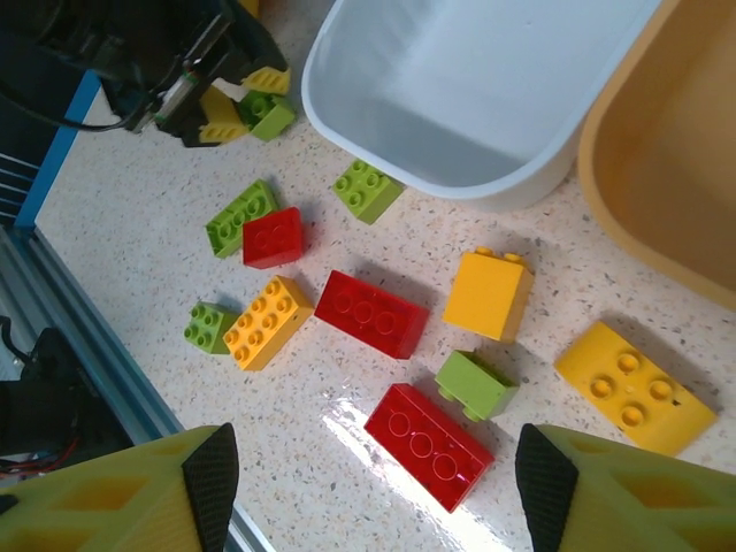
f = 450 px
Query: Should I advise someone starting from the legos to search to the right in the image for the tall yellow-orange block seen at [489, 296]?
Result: yes
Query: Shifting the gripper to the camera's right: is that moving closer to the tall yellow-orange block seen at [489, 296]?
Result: yes
